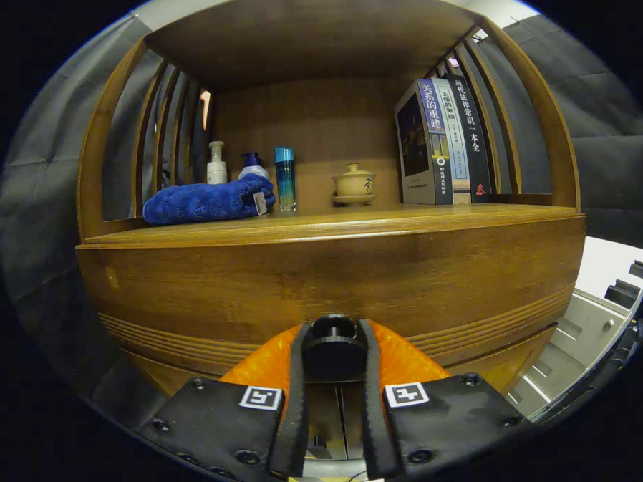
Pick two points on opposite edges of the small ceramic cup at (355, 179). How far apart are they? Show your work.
Physical size ≈ 8.3 cm
Opposite edges: (334, 179), (373, 179)
Size in the image = 373 - 334 = 39 px
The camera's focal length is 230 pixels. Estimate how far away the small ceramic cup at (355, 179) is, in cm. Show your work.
Depth = focal length · physical size / size in the image = 230 · 8.3 / 39 = 48.9 cm
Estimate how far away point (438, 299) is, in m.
0.14
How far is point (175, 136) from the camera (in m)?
0.37
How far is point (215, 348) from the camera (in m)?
0.14
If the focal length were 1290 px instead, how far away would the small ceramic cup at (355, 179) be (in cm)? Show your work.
Depth = focal length · physical size / size in the image = 1290 · 8.3 / 39 = 274.5 cm
